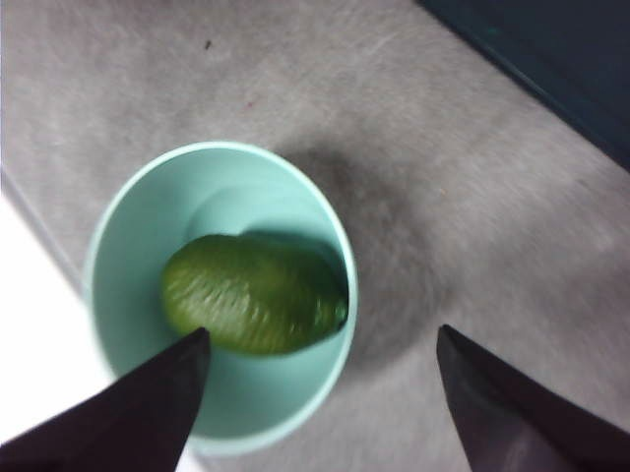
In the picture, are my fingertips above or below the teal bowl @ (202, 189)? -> The fingertips appear below the teal bowl @ (202, 189) in the picture.
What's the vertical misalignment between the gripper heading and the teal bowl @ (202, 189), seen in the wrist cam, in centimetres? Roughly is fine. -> About 2 centimetres up.
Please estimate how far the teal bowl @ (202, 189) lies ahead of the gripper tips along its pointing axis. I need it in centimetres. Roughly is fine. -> I'd say 9 centimetres.
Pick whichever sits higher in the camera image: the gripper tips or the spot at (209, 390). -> In the camera image, the gripper tips appear higher than the spot at (209, 390).
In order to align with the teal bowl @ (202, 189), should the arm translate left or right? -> Left, as far as I can tell.
